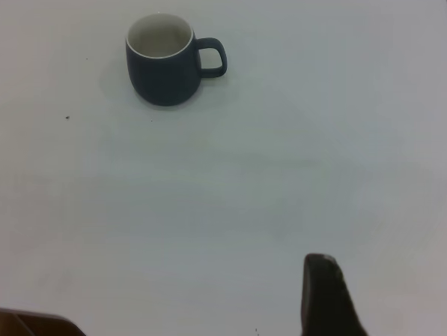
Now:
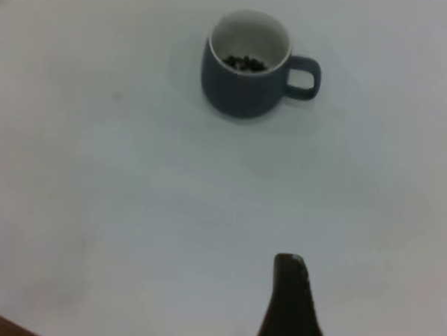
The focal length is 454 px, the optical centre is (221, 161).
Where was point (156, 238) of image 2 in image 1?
[128, 208]
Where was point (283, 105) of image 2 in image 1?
[204, 87]
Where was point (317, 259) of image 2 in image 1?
[262, 185]
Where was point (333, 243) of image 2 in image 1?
[272, 170]
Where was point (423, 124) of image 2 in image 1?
[315, 70]
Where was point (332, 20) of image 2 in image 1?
[224, 18]
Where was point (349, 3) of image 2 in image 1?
[233, 3]
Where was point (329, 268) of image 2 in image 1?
[274, 189]
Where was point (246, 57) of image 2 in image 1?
[162, 52]
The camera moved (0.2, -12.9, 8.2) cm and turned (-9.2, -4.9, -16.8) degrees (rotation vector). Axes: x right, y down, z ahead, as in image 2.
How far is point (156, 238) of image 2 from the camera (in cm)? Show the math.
In image 1: (128, 208)
Lens distortion: small
Corrected for the turn = (128, 208) rotated by (9.2, 4.9, 16.8) degrees = (168, 113)
Disparity in y = 113 - 238 = -125 px
Pixels from centre = 113 - 161 = -48 px
Depth = (focal length · move down - pixels from centre · move ahead) / disparity = (454 · (-12.9) - (-48) · 8.2) / (-125) = (-5856.6 - (-393.6)) / (-125) = -5463 / (-125) = 43.7 cm
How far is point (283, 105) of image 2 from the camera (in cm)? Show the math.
In image 1: (204, 87)
Lens distortion: small
Corrected for the turn = (204, 87) rotated by (9.2, 4.9, 16.8) degrees = (277, 14)
Disparity in y = 14 - 105 = -91 px
Pixels from centre = 14 - 161 = -147 px
Depth = (focal length · move down - pixels from centre · move ahead) / disparity = (454 · (-12.9) - (-147) · 8.2) / (-91) = (-5856.6 - (-1205.4)) / (-91) = -4651.2 / (-91) = 51.1 cm
